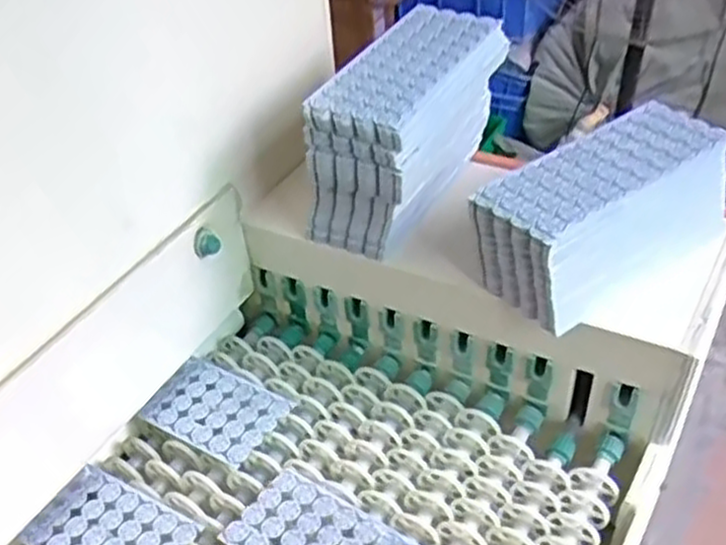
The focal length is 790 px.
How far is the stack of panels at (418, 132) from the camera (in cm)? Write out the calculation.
Edge pixels: (499, 22), (311, 239)
True span ≈ 25.7 cm
Span in the image = √((499 - 311)² + (239 - 22)²) = 287 px
Distance = focal length · true span / span in the image = 790 · 25.7 / 287 = 70.7 cm
